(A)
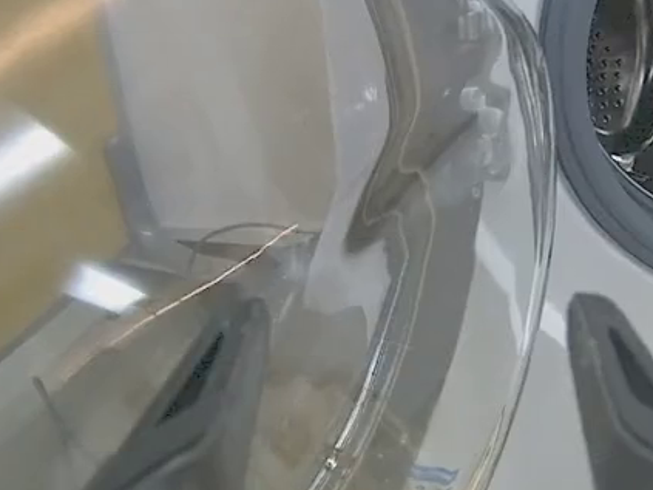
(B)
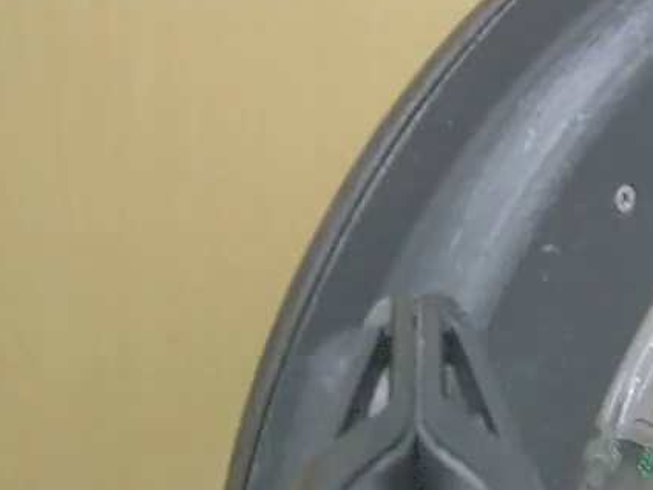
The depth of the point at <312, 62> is 86.6 cm.
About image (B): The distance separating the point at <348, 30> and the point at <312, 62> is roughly 6.6 cm.
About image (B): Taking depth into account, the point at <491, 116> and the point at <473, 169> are 1.7 cm apart.
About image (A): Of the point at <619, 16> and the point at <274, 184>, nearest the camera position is the point at <274, 184>.
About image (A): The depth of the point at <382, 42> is 22.2 cm.
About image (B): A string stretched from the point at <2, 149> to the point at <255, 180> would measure 26.4 cm.
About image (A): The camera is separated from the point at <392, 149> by 22.7 cm.
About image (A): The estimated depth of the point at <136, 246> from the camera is 21.0 cm.
